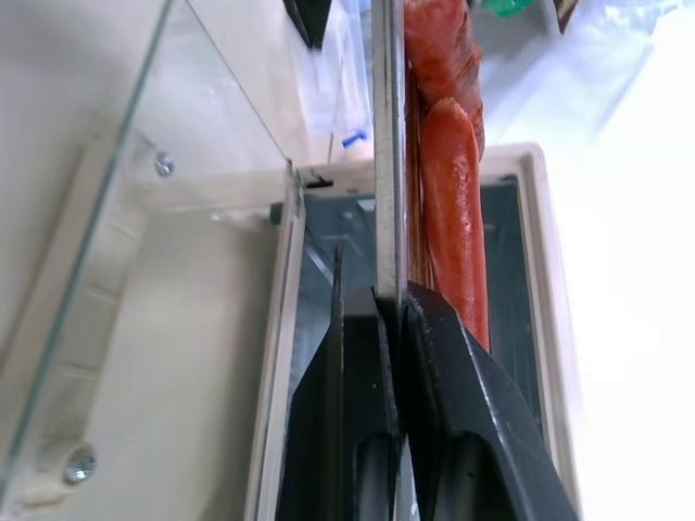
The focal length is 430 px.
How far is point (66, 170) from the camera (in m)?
0.181
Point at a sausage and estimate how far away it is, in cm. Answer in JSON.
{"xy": [454, 230], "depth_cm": 12.0}
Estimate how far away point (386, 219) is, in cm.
8.6
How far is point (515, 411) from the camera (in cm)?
6.3
